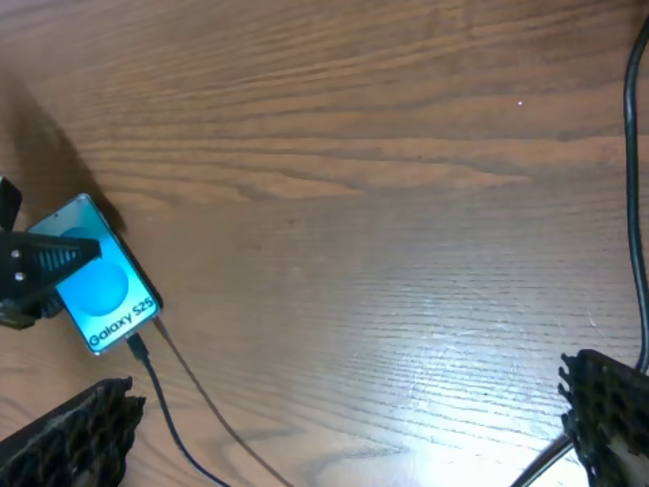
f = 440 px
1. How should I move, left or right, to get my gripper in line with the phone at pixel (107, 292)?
left
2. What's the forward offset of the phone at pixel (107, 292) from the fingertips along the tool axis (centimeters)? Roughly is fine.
27
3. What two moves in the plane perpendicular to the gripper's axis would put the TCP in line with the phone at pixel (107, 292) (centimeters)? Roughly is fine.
left 20, down 13
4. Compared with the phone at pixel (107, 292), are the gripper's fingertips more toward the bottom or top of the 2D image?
bottom
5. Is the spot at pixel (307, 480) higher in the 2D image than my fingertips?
no
